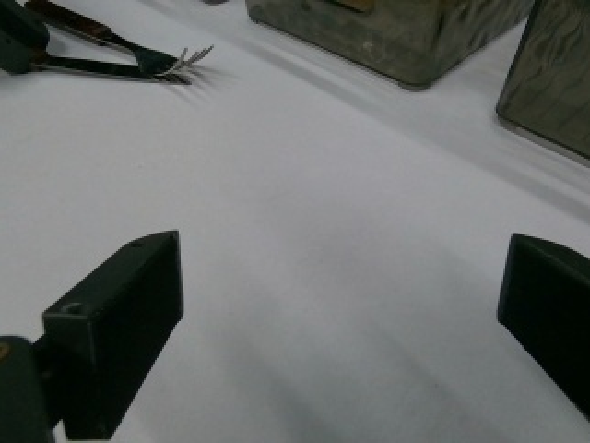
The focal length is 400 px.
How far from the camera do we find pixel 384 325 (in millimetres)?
133

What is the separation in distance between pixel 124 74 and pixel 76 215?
4.41 inches

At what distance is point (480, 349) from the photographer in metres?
0.125

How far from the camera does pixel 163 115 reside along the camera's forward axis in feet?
0.719

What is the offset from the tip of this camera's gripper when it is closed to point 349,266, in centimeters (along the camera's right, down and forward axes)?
(1.0, 1.0, 3.6)

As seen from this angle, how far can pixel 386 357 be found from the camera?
0.126 m

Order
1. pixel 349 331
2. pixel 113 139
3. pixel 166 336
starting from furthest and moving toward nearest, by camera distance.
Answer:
pixel 113 139 → pixel 349 331 → pixel 166 336

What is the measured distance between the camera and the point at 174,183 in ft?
0.605

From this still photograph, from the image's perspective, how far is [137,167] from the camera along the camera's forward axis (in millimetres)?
194

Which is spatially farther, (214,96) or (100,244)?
(214,96)

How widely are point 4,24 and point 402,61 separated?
0.243 metres

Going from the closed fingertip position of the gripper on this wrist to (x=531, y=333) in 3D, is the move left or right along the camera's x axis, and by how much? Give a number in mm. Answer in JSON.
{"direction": "right", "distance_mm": 41}

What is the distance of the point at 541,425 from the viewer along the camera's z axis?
0.110 m

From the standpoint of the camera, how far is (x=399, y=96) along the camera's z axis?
0.691 feet

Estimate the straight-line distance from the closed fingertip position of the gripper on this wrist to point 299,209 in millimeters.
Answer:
58

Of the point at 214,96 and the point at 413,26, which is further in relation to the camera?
the point at 214,96

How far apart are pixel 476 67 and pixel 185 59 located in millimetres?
175

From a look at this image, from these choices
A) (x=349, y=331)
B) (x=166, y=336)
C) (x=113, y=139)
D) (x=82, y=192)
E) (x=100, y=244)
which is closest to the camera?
(x=166, y=336)

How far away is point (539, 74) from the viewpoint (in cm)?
16.5

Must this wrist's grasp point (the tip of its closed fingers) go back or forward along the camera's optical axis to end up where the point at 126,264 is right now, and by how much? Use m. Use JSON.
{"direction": "back", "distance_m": 0.036}

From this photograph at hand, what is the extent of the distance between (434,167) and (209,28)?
0.638ft

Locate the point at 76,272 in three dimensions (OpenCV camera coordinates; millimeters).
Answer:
(-86, 20, 158)

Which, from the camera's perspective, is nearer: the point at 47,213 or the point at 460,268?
the point at 460,268

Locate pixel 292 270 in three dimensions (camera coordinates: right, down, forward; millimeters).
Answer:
(-1, 18, 150)

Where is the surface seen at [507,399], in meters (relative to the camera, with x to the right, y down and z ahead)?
(0.062, 0.052, 0.115)

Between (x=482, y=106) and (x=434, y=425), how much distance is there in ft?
0.511

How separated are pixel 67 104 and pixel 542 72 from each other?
247mm
